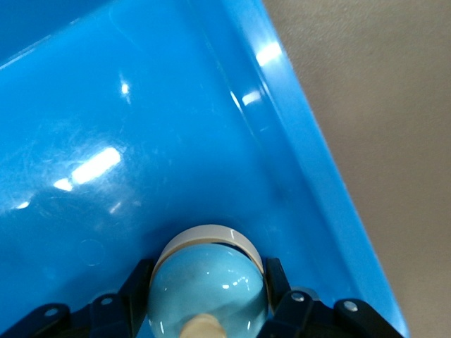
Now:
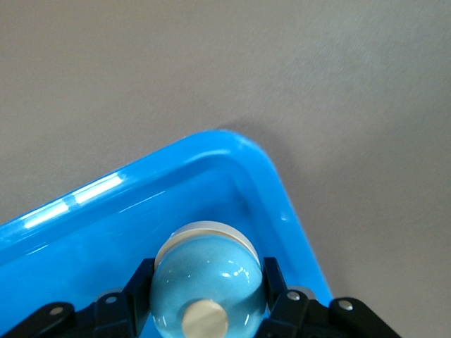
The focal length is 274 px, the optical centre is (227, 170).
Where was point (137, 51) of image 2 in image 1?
out of view
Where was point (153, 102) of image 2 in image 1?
out of view
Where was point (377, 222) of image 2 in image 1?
[378, 52]
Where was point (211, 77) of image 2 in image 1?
out of view
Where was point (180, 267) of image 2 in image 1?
moved
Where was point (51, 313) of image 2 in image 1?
on the gripper
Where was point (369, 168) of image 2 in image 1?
out of view
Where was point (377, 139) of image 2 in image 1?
out of view
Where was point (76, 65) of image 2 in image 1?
out of view
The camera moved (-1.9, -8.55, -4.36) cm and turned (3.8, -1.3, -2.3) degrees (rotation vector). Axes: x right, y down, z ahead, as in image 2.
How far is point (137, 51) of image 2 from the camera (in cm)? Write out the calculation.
In image 1: out of view, so can't triangulate
Depth ≈ 18.1 cm
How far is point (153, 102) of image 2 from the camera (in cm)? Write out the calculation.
In image 1: out of view, so can't triangulate
Depth ≈ 18.3 cm
